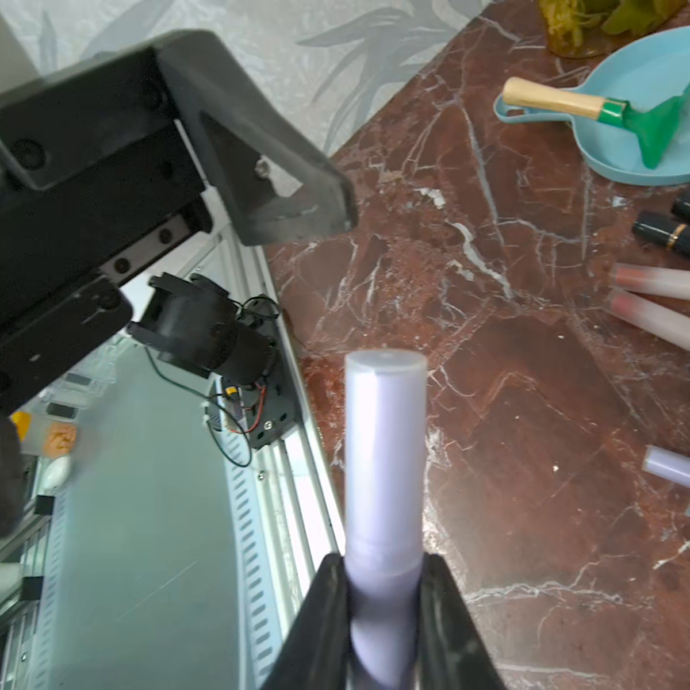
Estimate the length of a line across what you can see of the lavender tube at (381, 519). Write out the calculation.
Actual span ~ 1.5 cm
Endpoints: (346, 519), (421, 519)
Span in the image = 421 - 346 = 75 px
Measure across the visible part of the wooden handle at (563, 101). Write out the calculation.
Actual span ~ 8.8 cm
Endpoints: (503, 88), (600, 110)
Span in the image = sqrt((600 - 503)**2 + (110 - 88)**2) = 99 px
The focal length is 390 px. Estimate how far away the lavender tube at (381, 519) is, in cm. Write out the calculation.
Distance from the camera = focal length * actual span / span in the image = 390 * 1.5 / 75 = 7.8 cm
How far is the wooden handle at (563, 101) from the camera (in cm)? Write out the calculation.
Distance from the camera = focal length * actual span / span in the image = 390 * 8.8 / 99 = 34.7 cm
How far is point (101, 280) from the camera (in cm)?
13.4
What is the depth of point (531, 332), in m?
0.331
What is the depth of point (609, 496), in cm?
26.1
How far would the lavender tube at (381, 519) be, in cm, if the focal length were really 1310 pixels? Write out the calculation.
Distance from the camera = focal length * actual span / span in the image = 1310 * 1.5 / 75 = 26.2 cm
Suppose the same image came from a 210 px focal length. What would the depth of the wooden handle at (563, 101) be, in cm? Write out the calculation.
Distance from the camera = focal length * actual span / span in the image = 210 * 8.8 / 99 = 18.7 cm
